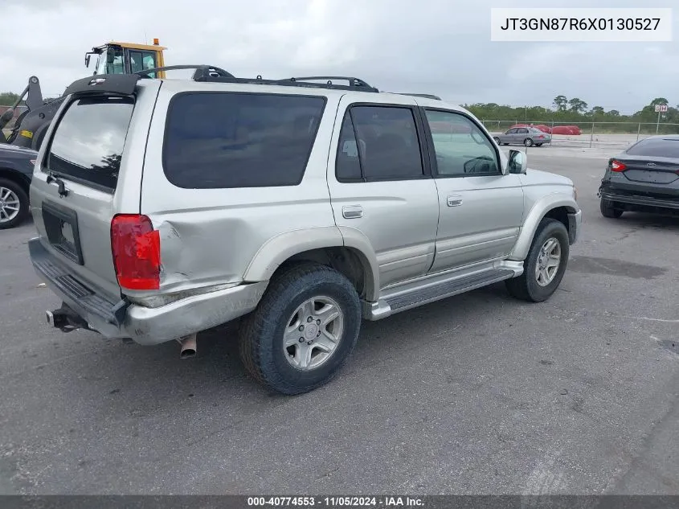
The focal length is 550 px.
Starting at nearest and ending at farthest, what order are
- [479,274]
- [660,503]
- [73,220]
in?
1. [660,503]
2. [73,220]
3. [479,274]

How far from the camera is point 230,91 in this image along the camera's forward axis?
3133mm

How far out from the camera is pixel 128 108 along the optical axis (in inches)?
119

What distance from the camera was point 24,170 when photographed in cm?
809

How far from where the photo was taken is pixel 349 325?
3.63 metres

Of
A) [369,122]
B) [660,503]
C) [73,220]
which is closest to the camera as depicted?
[660,503]

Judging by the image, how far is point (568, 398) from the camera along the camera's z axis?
3531 millimetres

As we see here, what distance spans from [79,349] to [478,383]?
9.54 feet

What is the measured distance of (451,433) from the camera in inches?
123

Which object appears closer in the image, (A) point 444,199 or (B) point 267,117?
(B) point 267,117

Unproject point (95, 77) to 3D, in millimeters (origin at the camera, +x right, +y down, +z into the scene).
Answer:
(-1466, -1061, 3299)

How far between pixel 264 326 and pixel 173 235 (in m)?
0.77

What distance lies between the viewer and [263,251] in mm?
3088

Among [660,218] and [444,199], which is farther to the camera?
[660,218]

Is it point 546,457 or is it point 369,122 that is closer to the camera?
point 546,457

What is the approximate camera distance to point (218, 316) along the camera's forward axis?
9.91 feet

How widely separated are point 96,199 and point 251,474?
1.65 metres

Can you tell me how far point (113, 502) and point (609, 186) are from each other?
9.18 meters

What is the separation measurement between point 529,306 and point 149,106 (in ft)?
12.7

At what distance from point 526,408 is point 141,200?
8.39 feet

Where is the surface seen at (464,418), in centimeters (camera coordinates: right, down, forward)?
(74, 98, 328)

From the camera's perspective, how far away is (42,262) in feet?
12.4

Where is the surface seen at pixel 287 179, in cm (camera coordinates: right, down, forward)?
(-31, -45, 328)
